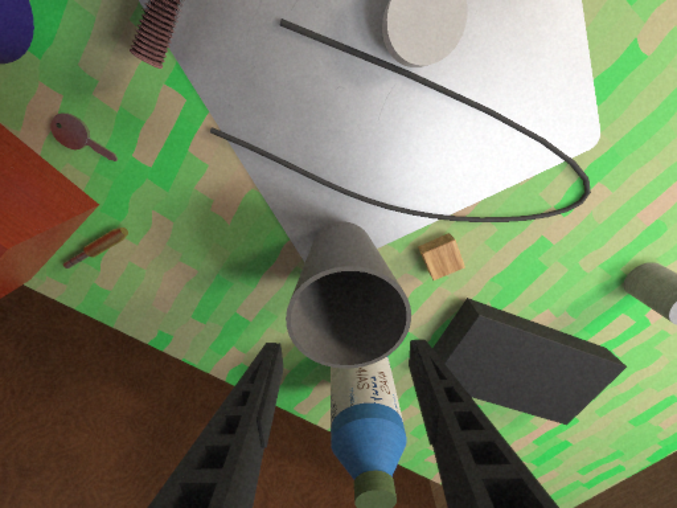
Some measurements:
Q1. Please find the distance between the cap @ 423,29 and the gripper's fingertips. I need it in millimetres.
A1. 212 millimetres

Q2. how far the box @ 524,363 from gripper fingers
I need it in millimetres.
A2. 295 millimetres

Q3. In tool terms, how much left/right and up/down until the tool tip points at the bottle @ 368,430? I need it in millimetres.
A3. Right: 20 millimetres, down: 149 millimetres

Q4. Fingers closer to the plug @ 98,246 or the cup @ 347,302?
A4. The cup

Q5. how far are the fingertips from the spot at 225,270? I need it in millimetres.
A5. 223 millimetres

